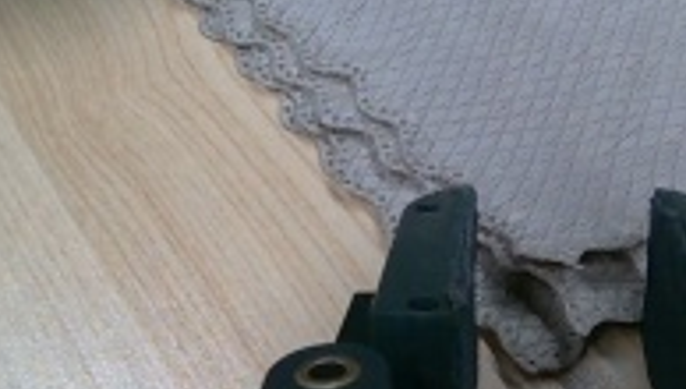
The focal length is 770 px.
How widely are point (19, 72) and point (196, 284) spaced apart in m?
0.060

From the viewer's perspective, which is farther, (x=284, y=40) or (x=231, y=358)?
(x=284, y=40)

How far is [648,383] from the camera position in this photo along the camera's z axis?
0.329ft

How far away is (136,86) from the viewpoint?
5.86 inches

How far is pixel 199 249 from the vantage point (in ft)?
0.420

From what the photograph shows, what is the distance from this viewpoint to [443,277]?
0.245 feet

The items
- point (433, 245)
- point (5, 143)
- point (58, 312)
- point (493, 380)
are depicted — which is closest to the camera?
point (433, 245)

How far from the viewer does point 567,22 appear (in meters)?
0.128

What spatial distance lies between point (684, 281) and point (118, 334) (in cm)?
8.4

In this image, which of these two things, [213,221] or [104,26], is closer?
[213,221]

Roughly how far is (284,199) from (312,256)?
0.012 metres

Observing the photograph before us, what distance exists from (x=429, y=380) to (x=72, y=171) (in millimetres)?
91

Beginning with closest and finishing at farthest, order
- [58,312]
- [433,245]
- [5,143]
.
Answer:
[433,245] < [58,312] < [5,143]

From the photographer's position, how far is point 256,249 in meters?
0.126

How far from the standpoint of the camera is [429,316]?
0.069 m

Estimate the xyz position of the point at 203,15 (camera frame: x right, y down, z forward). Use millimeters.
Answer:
(-25, -33, 155)

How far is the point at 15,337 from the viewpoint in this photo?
0.127m

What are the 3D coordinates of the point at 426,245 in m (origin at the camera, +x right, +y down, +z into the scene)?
(0.009, 0.005, 0.081)

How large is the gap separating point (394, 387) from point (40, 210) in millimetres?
88

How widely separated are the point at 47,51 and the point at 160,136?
0.108 ft

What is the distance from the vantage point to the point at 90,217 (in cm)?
13.6

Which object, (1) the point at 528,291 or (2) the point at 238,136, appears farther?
(2) the point at 238,136

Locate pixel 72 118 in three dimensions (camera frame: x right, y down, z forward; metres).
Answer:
(-0.046, -0.013, 0.148)
